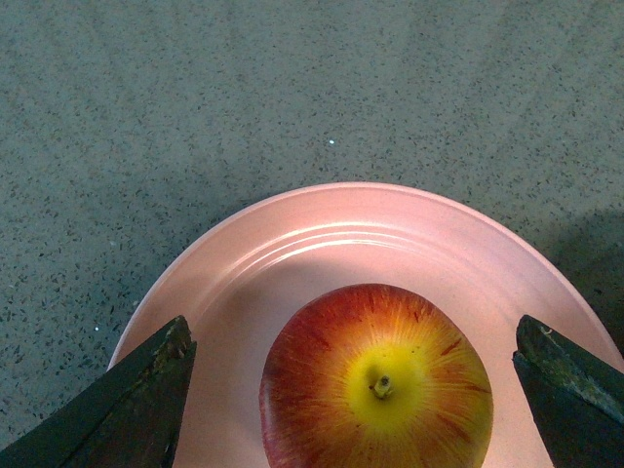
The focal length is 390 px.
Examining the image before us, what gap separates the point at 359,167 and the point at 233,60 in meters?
0.13

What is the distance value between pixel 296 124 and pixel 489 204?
126mm

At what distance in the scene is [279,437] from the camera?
10.1 centimetres

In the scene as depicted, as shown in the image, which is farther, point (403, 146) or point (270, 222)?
point (403, 146)

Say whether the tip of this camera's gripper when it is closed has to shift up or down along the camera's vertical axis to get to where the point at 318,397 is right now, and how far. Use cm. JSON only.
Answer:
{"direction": "down", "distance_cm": 2.1}

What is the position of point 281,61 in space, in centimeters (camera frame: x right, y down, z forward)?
(-2.2, -12.8, 27.8)

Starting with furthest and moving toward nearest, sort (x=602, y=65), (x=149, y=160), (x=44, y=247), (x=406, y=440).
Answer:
1. (x=602, y=65)
2. (x=149, y=160)
3. (x=44, y=247)
4. (x=406, y=440)

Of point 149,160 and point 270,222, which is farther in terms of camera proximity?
point 149,160

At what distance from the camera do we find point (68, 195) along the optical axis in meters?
0.22

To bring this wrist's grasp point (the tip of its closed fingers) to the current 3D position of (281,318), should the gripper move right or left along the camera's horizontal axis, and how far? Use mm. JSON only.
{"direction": "left", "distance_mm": 23}

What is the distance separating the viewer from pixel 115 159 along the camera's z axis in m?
0.23

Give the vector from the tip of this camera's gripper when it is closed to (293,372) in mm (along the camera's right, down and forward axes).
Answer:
(-14, 16, 6)

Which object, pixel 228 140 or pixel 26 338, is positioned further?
pixel 228 140

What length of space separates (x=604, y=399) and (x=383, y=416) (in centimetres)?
4.9

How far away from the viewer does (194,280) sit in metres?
0.17

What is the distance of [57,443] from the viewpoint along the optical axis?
2.41 inches

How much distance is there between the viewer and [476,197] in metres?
0.22

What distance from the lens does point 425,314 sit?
0.12m

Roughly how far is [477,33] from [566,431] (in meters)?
0.31

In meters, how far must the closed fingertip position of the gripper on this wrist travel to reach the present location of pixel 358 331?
0.01

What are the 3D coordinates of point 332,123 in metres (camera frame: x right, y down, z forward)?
(0.014, -0.075, 0.250)

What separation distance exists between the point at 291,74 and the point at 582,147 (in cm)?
19.7

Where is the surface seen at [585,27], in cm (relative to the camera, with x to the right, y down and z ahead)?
(21.7, -16.8, 30.7)

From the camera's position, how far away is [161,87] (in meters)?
0.26

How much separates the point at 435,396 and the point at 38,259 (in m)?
0.20

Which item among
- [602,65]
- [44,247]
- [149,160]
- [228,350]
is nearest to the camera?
[228,350]

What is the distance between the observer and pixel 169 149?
0.775 feet
